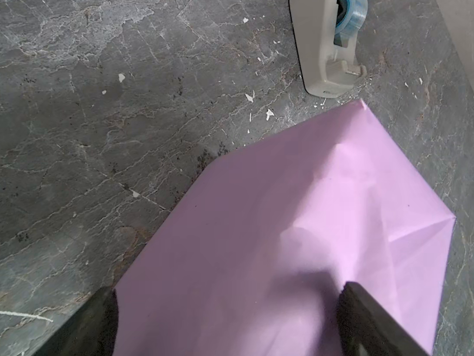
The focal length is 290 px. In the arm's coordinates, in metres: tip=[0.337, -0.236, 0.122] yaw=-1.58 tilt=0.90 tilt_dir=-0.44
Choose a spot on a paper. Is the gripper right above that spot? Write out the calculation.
Paper: at (285, 252)
Going straight down, the gripper lands at: (225, 306)
Offset right in the picture ≈ 0.009 m
Offset up in the picture ≈ 0.016 m
Picture right, in the arm's axes = (cos(yaw), sin(yaw)) = (cos(-1.58), sin(-1.58)) = (-0.009, -1.000)
Picture up, in the arm's axes = (-sin(yaw), cos(yaw)) = (1.000, -0.009)
Move = offset right · picture right + offset up · picture up = 0.009 · (-0.009, -1.000) + 0.016 · (1.000, -0.009) = (0.016, -0.009) m
Target = tip + move = (0.337, -0.236) + (0.016, -0.009) = (0.353, -0.245) m
Distance to move = √(0.016² + (-0.009)²) = 0.018 m
Lined up (within 0.02 m)? 0.018 < 0.02, so yes
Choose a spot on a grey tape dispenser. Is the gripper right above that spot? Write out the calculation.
Grey tape dispenser: at (325, 35)
Going straight down, the gripper lands at: (225, 306)
Offset right in the picture ≈ 0.152 m
Offset up in the picture ≈ 0.199 m
Picture right, in the arm's axes = (cos(yaw), sin(yaw)) = (cos(-1.58), sin(-1.58)) = (-0.009, -1.000)
Picture up, in the arm's axes = (-sin(yaw), cos(yaw)) = (1.000, -0.009)
Move = offset right · picture right + offset up · picture up = 0.152 · (-0.009, -1.000) + 0.199 · (1.000, -0.009) = (0.198, -0.154) m
Target = tip + move = (0.337, -0.236) + (0.198, -0.154) = (0.535, -0.390) m
Distance to move = √(0.198² + (-0.154)²) = 0.251 m
Lined up (within 0.02 m)? 0.251 ≥ 0.02, so no
